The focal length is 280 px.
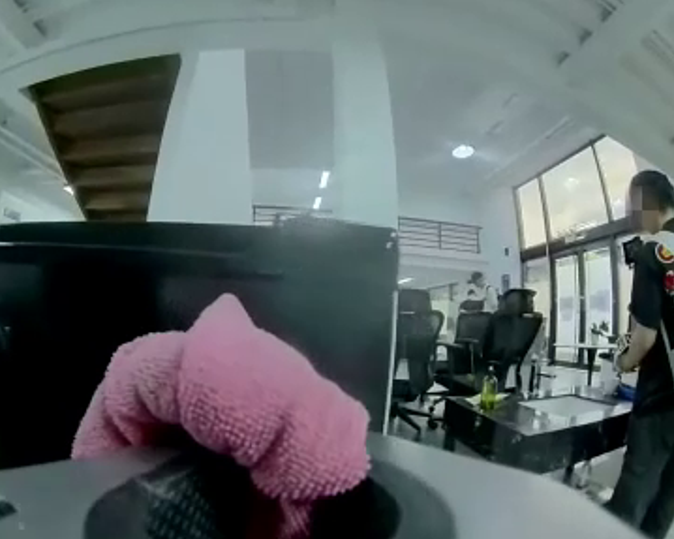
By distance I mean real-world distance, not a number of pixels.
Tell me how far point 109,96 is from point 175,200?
1.29 metres

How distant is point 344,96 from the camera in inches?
44.79

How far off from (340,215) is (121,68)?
190.4 cm

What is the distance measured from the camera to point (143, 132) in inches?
71.31

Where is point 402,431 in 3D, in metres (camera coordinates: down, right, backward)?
(1.323, 0.591, -2.196)

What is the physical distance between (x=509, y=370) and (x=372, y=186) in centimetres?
165.5

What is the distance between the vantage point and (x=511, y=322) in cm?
178.8

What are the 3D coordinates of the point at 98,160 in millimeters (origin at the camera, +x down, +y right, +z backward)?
(-986, -1979, -1809)

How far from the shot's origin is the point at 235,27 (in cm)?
120.8

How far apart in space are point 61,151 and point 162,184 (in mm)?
1689

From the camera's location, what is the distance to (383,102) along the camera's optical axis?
3.830 feet

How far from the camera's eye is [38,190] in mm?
2337

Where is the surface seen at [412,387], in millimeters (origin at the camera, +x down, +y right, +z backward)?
(925, 620, -2181)

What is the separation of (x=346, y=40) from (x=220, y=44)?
0.72 metres

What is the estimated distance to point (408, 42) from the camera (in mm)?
1386

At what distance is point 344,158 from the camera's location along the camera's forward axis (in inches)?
42.91

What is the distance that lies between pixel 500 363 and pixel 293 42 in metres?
2.36

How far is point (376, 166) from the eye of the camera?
1104 mm
